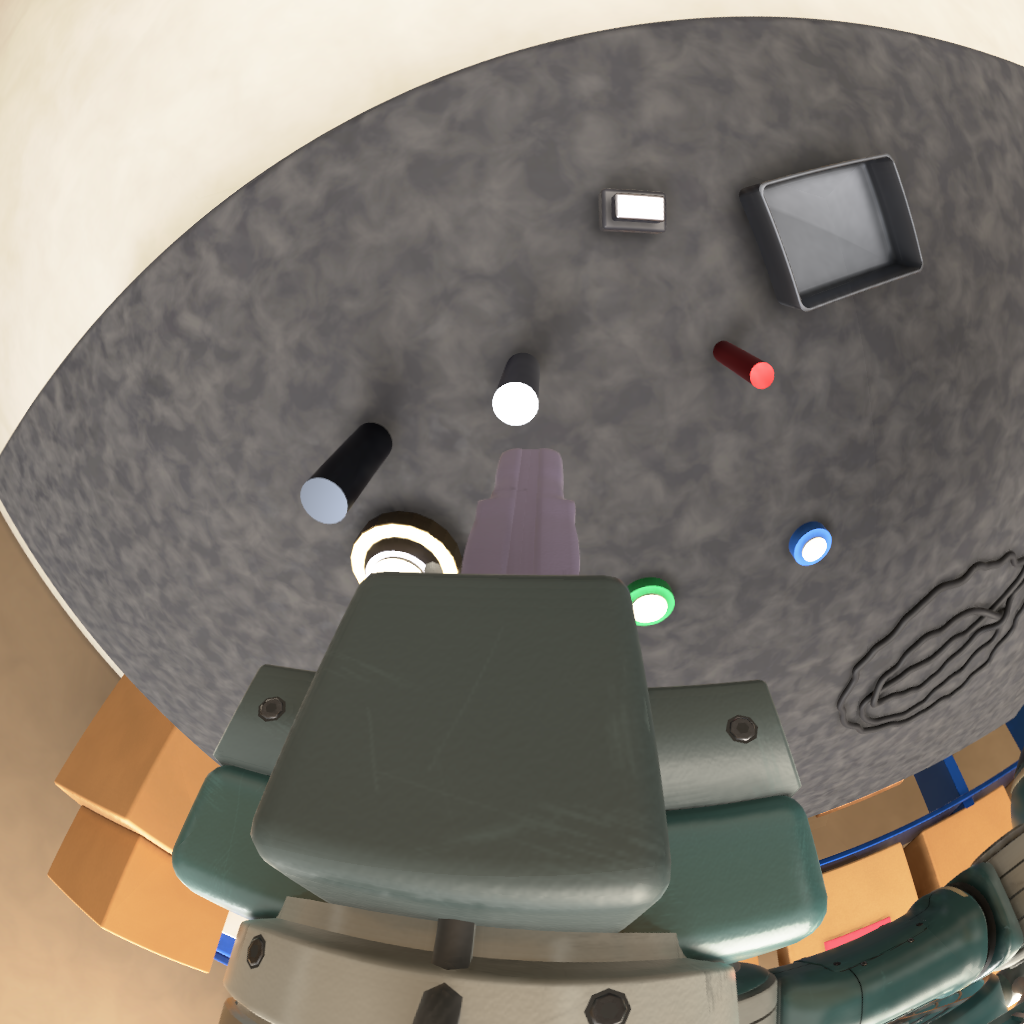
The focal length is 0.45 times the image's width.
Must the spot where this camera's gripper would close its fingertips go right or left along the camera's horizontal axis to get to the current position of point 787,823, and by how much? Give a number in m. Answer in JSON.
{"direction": "right", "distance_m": 0.026}

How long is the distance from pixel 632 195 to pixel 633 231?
0.049m

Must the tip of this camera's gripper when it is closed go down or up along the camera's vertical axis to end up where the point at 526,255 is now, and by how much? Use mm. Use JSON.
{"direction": "up", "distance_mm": 233}

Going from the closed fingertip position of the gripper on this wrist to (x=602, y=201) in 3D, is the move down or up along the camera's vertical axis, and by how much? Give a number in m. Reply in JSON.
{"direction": "up", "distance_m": 0.261}

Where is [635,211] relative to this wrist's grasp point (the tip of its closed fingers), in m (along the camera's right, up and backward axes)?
(0.097, 0.237, -0.156)

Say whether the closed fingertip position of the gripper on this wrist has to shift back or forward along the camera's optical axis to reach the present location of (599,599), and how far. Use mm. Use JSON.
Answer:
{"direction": "back", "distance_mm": 121}

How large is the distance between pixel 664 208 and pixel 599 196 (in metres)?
0.068

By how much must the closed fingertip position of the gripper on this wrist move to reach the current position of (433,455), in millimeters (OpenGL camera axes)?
(-96, 49, -352)

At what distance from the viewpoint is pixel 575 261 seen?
1.317 feet

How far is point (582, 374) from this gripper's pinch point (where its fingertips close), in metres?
0.325

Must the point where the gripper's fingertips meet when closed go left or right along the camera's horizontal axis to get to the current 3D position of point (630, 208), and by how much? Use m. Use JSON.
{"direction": "right", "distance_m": 0.092}

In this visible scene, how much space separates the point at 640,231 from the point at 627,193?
4.8 centimetres

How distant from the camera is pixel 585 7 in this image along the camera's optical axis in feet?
2.147

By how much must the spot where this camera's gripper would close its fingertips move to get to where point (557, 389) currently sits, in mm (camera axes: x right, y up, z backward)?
(40, 112, -303)

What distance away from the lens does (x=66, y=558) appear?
0.694m

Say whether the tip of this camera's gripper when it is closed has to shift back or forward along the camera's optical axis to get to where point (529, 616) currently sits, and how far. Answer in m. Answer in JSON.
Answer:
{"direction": "back", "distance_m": 0.123}

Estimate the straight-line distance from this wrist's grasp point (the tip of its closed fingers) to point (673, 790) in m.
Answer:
0.131

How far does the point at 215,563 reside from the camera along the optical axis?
639mm

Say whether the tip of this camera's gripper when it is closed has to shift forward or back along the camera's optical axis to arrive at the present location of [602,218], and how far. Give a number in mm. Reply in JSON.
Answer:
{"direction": "forward", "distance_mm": 185}

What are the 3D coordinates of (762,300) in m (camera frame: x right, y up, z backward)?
(0.260, 0.220, -0.399)
